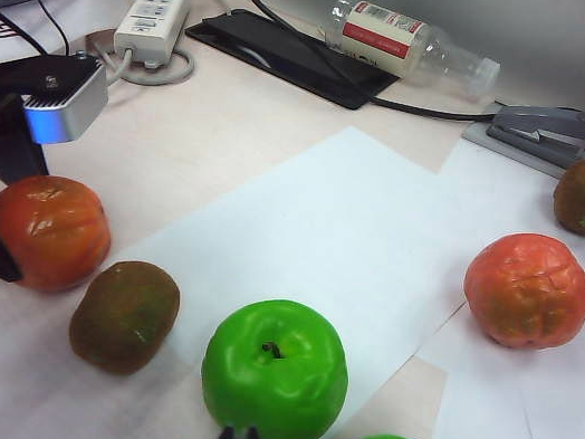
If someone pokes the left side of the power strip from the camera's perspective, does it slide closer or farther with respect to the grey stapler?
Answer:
closer
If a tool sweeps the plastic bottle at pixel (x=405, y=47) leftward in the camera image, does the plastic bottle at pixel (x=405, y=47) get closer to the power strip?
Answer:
yes
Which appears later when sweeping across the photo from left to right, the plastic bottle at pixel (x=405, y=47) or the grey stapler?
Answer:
the grey stapler
